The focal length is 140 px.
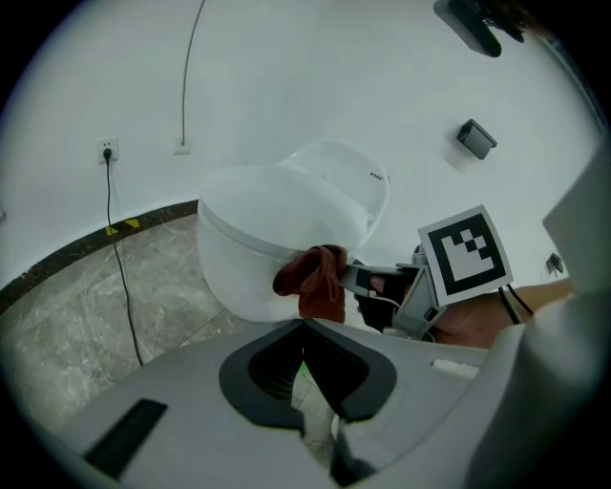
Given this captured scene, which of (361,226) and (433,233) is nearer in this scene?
(433,233)

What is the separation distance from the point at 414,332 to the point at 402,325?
1.6 centimetres

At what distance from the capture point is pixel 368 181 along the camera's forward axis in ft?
1.55

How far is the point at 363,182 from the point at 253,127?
748 millimetres

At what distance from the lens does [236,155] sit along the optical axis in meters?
0.75

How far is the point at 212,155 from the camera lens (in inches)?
24.68

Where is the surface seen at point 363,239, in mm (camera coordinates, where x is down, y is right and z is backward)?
(-12, 141, -339)

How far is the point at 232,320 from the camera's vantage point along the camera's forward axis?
1.444 feet

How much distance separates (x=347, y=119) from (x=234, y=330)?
3.737 feet

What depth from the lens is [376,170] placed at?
458mm

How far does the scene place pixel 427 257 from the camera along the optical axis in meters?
0.09

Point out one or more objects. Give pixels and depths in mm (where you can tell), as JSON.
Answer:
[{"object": "cloth", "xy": [311, 282]}, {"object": "toilet", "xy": [267, 225], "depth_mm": 196}]

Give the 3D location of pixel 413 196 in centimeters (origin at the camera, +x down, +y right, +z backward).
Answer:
(-26.9, 60.4, -67.2)

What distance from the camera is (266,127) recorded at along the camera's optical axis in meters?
0.77

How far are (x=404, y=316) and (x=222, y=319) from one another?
53.5 cm

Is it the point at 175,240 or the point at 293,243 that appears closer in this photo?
the point at 293,243

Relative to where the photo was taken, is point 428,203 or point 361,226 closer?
point 361,226

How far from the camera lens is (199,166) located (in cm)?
60.8
